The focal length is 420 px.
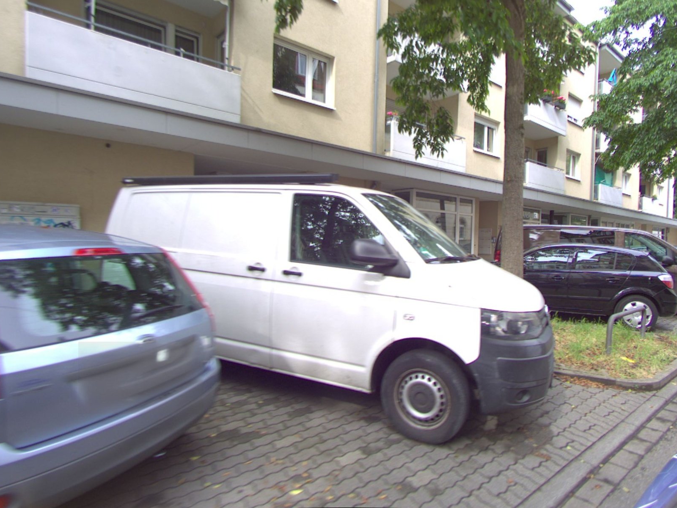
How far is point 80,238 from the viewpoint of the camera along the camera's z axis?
2339 mm

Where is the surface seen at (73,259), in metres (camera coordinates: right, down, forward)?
(-1.34, 0.03, 2.16)

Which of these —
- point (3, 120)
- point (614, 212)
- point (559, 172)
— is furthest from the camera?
point (614, 212)

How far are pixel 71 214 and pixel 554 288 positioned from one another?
8.66 m

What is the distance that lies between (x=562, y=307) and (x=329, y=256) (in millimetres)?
5788

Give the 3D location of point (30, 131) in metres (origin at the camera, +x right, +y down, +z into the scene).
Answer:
(-5.28, -2.02, 7.32)

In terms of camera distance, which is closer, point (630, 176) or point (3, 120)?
point (3, 120)

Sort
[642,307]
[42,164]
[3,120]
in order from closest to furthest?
1. [642,307]
2. [3,120]
3. [42,164]

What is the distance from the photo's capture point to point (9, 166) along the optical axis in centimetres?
714

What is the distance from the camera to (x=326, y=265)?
11.4 ft

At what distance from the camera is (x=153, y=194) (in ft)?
14.9

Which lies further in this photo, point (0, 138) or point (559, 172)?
point (559, 172)

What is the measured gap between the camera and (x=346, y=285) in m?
3.35

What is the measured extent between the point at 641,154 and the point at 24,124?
1933 cm

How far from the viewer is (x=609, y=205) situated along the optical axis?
20.9 metres

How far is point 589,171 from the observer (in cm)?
2256

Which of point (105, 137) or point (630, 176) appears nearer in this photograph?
point (105, 137)

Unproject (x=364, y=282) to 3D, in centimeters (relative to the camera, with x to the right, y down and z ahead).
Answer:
(21, 22, 329)

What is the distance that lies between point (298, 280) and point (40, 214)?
235 inches

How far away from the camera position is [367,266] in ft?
10.7

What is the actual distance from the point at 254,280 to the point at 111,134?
5677 millimetres

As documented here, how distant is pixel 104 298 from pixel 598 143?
2700 centimetres

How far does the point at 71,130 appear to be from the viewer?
294 inches
